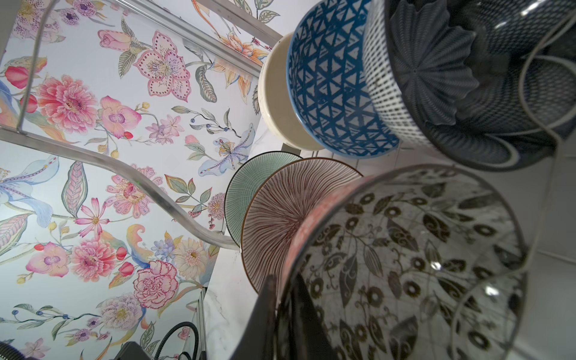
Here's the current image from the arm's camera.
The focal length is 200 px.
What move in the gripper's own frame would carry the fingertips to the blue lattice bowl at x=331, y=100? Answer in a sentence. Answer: The TCP reaches the blue lattice bowl at x=331, y=100 after a tool-frame translation of 5.2 cm to the right, 5.6 cm up and 14.4 cm forward.
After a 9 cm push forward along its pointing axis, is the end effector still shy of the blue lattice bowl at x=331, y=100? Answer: Yes.
